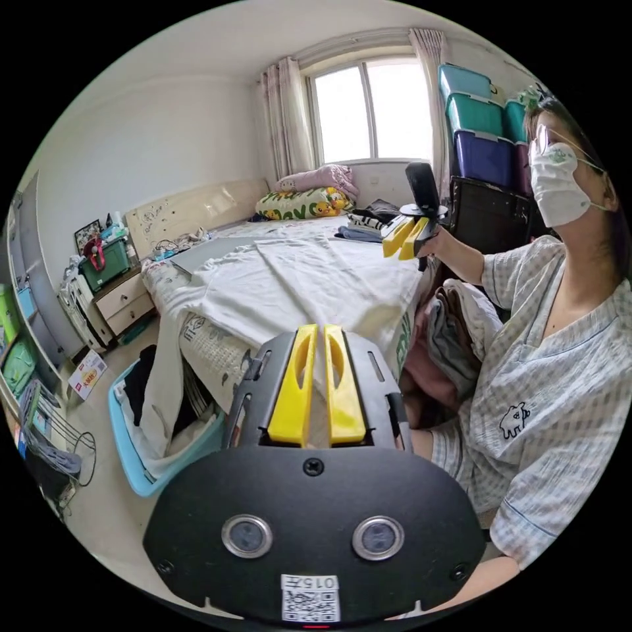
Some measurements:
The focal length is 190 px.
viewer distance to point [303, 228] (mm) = 1623
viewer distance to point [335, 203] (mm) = 2321
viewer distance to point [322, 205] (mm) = 2229
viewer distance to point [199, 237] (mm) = 2243
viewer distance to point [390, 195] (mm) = 2439
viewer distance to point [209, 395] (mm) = 699
